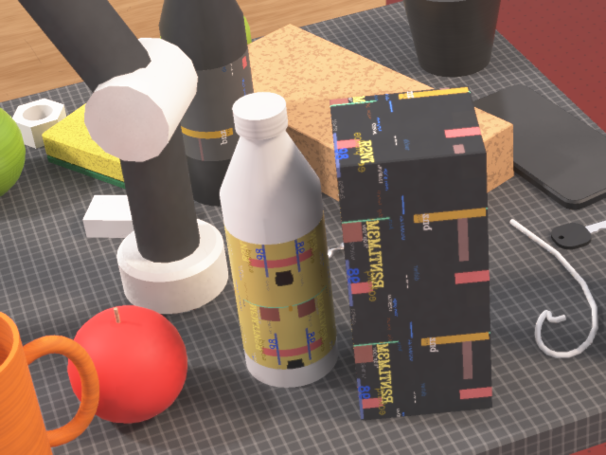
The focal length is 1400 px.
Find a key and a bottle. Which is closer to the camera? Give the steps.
Key: pixel (575, 234), depth ≈ 96.3 cm
Bottle: pixel (277, 249), depth ≈ 80.7 cm
Compare the depths: 80.7 < 96.3
Answer: bottle
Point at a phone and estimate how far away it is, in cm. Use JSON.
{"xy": [551, 146], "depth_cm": 104.5}
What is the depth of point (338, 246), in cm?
97.6
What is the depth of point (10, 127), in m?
1.047
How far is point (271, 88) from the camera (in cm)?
107.8
